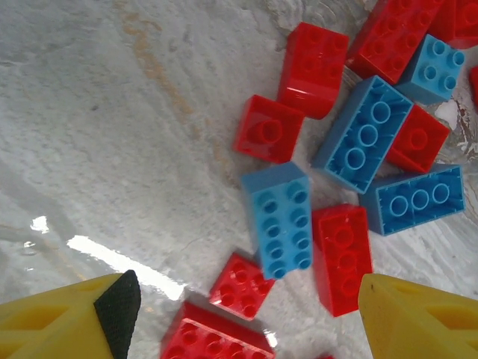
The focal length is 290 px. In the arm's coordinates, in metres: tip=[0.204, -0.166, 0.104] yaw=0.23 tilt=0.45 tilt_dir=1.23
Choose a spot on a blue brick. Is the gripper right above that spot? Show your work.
Blue brick: pixel (359, 140)
Going straight down, the gripper lands at: (209, 226)
Offset right in the picture ≈ 0.086 m
Offset up in the picture ≈ 0.053 m
Picture right, in the arm's axes = (cos(yaw), sin(yaw)) = (cos(0.23), sin(0.23)) = (0.974, 0.228)
Picture up, in the arm's axes = (-sin(yaw), cos(yaw)) = (-0.228, 0.974)
Move = offset right * picture right + offset up * picture up = 0.086 * (0.974, 0.228) + 0.053 * (-0.228, 0.974) = (0.072, 0.071) m
New position = tip + move = (0.204, -0.166) + (0.072, 0.071) = (0.276, -0.095) m
Distance to move = sqrt(0.072^2 + 0.071^2) = 0.101 m
Lined up (within 0.02 m)? 0.101 >= 0.02, so no
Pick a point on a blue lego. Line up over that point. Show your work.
Blue lego: pixel (429, 78)
Going straight down, the gripper lands at: (209, 226)
Offset right in the picture ≈ 0.134 m
Offset up in the picture ≈ 0.091 m
Picture right, in the arm's axes = (cos(yaw), sin(yaw)) = (cos(0.23), sin(0.23)) = (0.974, 0.228)
Picture up, in the arm's axes = (-sin(yaw), cos(yaw)) = (-0.228, 0.974)
Move = offset right * picture right + offset up * picture up = 0.134 * (0.974, 0.228) + 0.091 * (-0.228, 0.974) = (0.110, 0.119) m
New position = tip + move = (0.204, -0.166) + (0.110, 0.119) = (0.314, -0.047) m
Distance to move = sqrt(0.110^2 + 0.119^2) = 0.162 m
Already lined up (within 0.02 m)? 0.162 >= 0.02, so no
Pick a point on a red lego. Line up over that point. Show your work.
Red lego: pixel (314, 60)
Going straight down, the gripper lands at: (209, 226)
Offset right in the picture ≈ 0.059 m
Offset up in the picture ≈ 0.097 m
Picture right, in the arm's axes = (cos(yaw), sin(yaw)) = (cos(0.23), sin(0.23)) = (0.974, 0.228)
Picture up, in the arm's axes = (-sin(yaw), cos(yaw)) = (-0.228, 0.974)
Move = offset right * picture right + offset up * picture up = 0.059 * (0.974, 0.228) + 0.097 * (-0.228, 0.974) = (0.035, 0.108) m
New position = tip + move = (0.204, -0.166) + (0.035, 0.108) = (0.239, -0.058) m
Distance to move = sqrt(0.035^2 + 0.108^2) = 0.114 m
Already lined up (within 0.02 m)? 0.114 >= 0.02, so no
